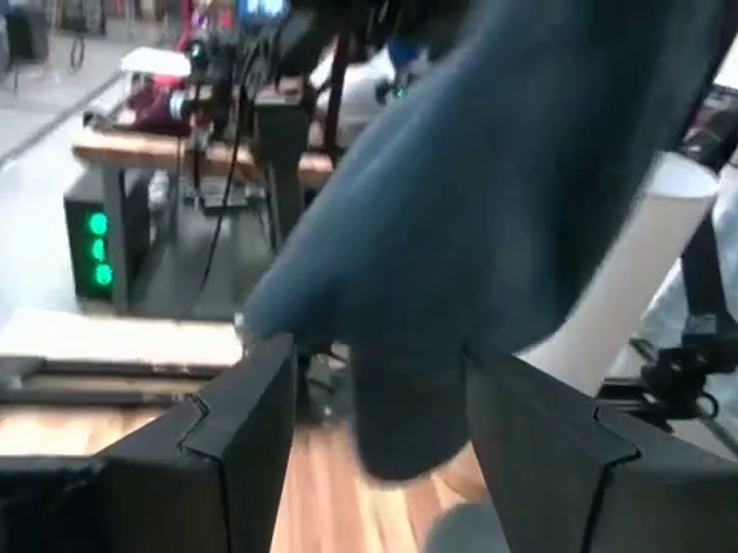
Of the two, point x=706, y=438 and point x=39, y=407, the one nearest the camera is point x=39, y=407.
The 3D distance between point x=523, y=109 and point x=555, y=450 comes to 8.1 cm.
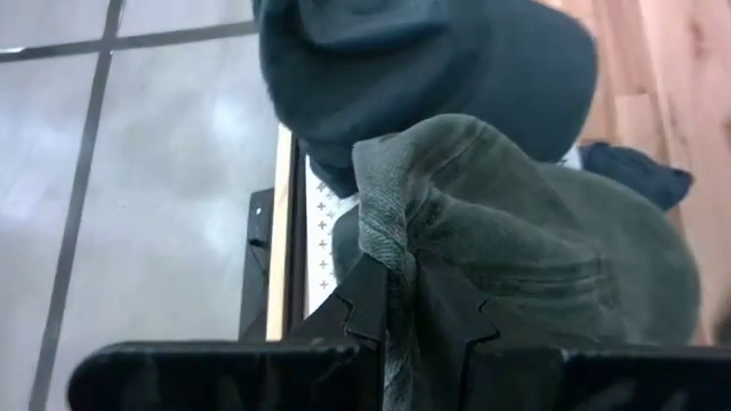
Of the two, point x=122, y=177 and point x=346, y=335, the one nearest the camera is point x=346, y=335.
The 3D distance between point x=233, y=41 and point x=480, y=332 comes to 178.9 cm.
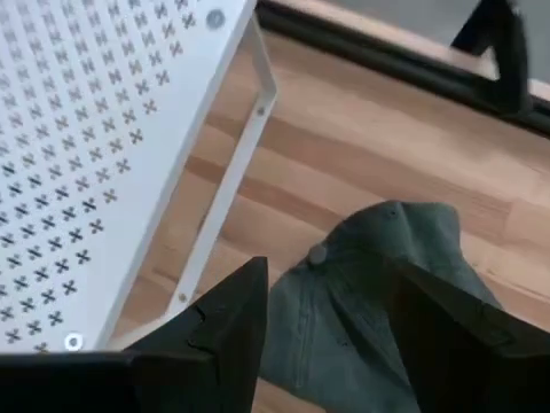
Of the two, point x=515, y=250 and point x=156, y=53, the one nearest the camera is point x=156, y=53.
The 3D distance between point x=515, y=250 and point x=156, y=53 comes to 28.9 cm.
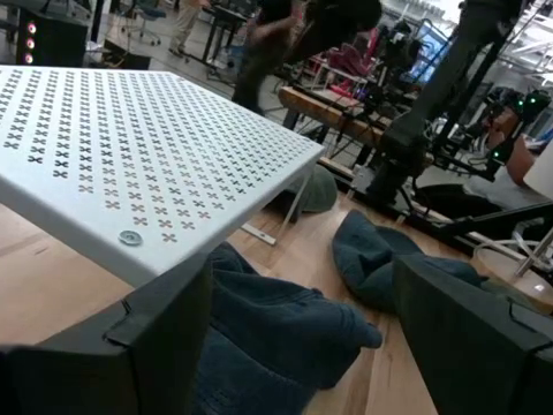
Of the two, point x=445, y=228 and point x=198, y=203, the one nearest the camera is point x=198, y=203.
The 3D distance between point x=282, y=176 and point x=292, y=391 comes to 15.2 cm.
